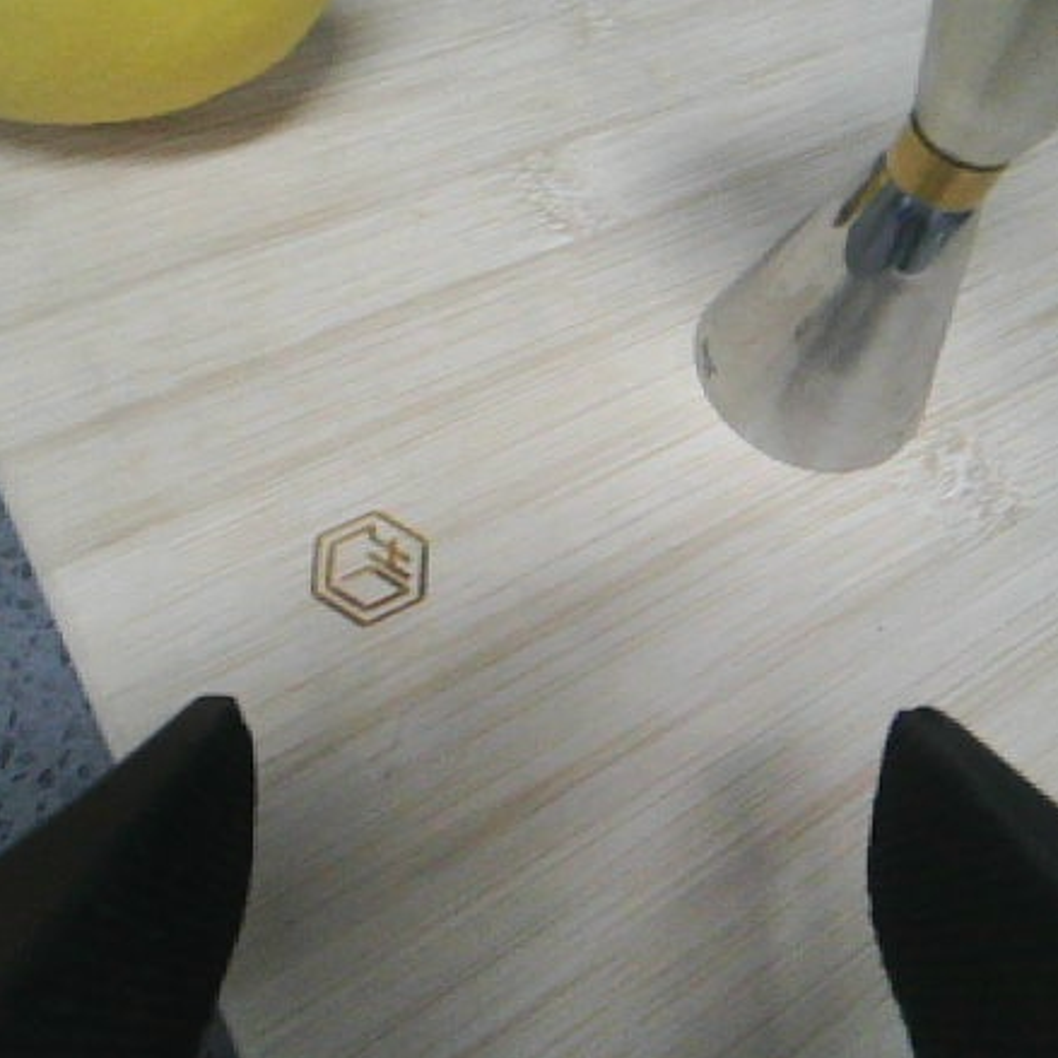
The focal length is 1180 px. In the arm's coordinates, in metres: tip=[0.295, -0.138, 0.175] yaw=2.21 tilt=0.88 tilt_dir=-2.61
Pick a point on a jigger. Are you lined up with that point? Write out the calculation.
Jigger: at (818, 353)
Spot straight below the gripper: (512, 872)
Offset right in the image ~ 0.042 m
Offset up in the image ~ 0.076 m
Image right, in the arm's axes = (cos(yaw), sin(yaw)) = (cos(2.21), sin(2.21)) = (-0.597, 0.803)
Image up, in the arm's axes = (-sin(yaw), cos(yaw)) = (-0.803, -0.597)
Move = offset right * image right + offset up * image up = 0.042 * (-0.597, 0.803) + 0.076 * (-0.803, -0.597) = (-0.086, -0.012) m
Target = tip + move = (0.295, -0.138) + (-0.086, -0.012) = (0.209, -0.150) m
Distance to move = sqrt((-0.086)**2 + (-0.012)**2) = 0.087 m
Lined up (within 0.02 m)? 0.087 >= 0.02, so no
